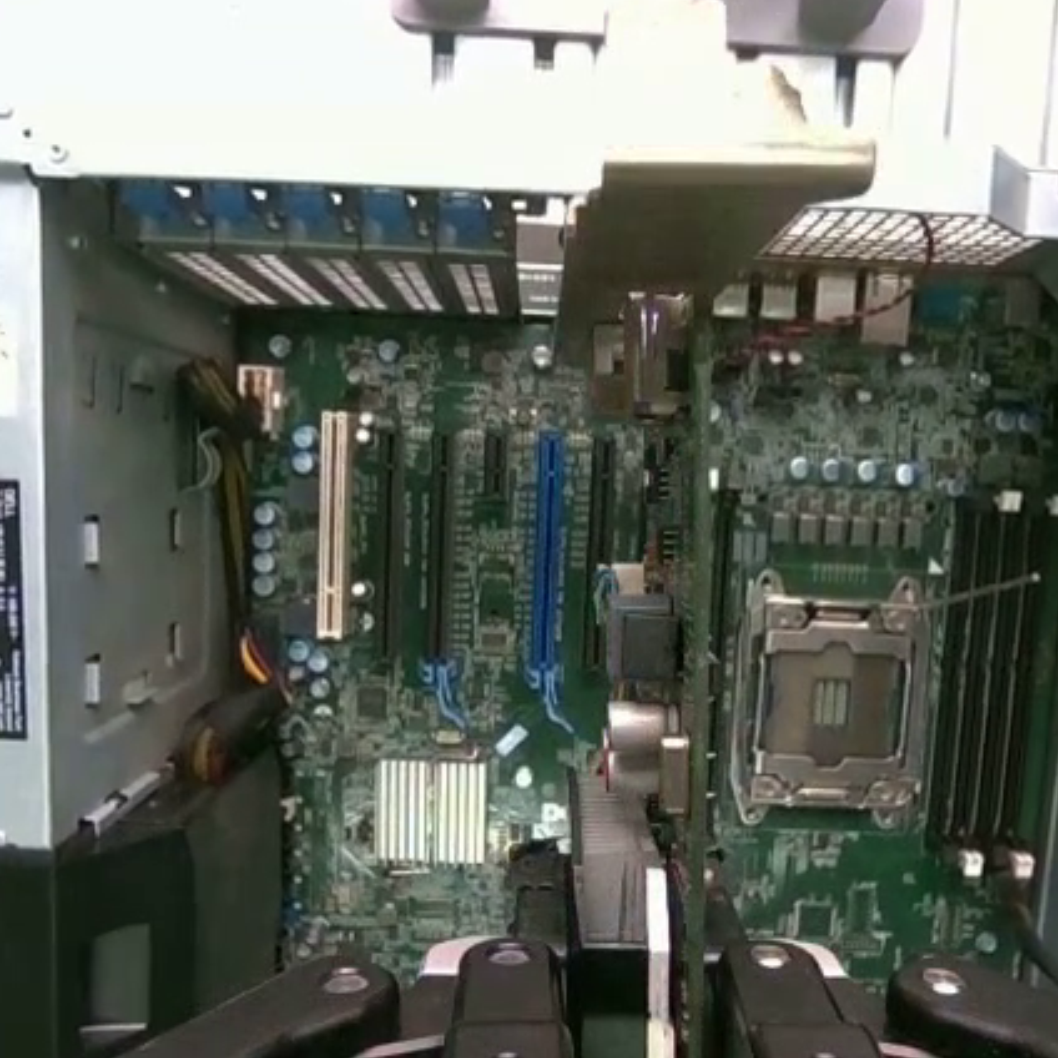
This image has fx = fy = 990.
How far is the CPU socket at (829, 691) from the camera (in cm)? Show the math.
True size ~ 8.3 cm
Edges: (825, 807), (833, 600)
Size in the image = sqrt((833 - 825)**2 + (807 - 600)**2) = 207 px
Distance from the camera = focal length * true size / size in the image = 990 * 8.3 / 207 = 39.7 cm
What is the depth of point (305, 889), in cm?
39.5
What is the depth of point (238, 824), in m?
0.321
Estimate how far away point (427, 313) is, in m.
0.364
